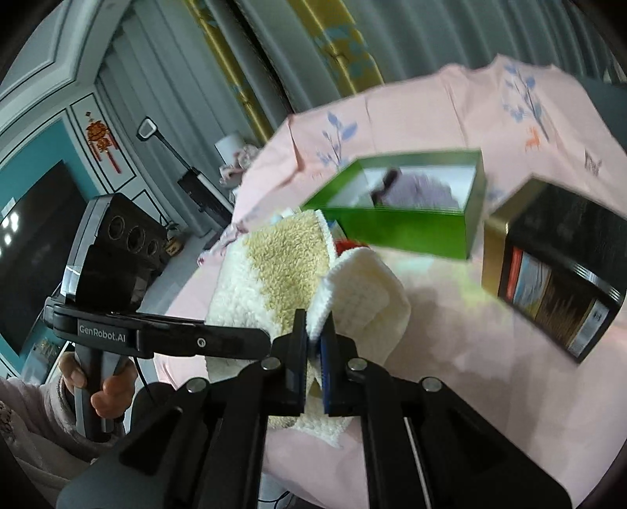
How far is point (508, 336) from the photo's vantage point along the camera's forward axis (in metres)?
0.16

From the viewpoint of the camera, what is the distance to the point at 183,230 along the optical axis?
2.33 meters

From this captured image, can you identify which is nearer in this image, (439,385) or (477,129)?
(439,385)

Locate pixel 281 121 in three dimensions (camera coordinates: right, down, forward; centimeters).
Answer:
(-17.4, -70.0, 110.2)

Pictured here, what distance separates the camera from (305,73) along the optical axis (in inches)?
36.11

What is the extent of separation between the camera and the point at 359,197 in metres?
0.49

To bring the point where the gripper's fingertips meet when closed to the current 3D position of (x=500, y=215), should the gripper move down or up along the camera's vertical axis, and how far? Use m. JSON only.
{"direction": "up", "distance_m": 0.071}

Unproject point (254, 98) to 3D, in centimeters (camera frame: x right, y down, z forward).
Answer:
(-32.7, -85.8, 107.4)

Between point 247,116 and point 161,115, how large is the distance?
34.24 inches

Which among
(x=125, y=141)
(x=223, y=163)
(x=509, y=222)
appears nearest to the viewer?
(x=509, y=222)

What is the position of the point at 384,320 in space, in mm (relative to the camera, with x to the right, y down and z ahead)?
(42, 40, 139)

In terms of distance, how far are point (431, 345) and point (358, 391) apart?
16.6 centimetres

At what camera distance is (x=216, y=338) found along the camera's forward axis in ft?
0.38

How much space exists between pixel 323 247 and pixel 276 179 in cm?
69.8

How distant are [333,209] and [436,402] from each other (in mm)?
312

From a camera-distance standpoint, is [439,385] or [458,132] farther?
[458,132]

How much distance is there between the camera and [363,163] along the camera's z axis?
0.48 m

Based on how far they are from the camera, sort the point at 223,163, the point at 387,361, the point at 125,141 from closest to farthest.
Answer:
the point at 387,361 < the point at 223,163 < the point at 125,141

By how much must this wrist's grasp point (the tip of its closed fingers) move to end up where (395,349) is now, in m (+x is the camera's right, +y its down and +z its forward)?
(0.076, 0.055, 0.082)

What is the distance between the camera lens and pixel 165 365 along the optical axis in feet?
1.10

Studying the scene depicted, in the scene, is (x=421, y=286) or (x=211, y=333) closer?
(x=211, y=333)

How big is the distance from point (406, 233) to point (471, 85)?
1.657ft

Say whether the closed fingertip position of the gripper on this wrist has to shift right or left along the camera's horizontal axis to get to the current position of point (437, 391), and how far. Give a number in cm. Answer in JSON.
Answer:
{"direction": "right", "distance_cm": 3.7}

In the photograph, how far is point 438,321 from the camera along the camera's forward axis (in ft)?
0.70

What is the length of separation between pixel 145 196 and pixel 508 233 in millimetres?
2803

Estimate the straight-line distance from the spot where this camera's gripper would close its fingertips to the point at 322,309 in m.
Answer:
0.03

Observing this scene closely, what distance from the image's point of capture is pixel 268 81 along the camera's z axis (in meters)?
1.00
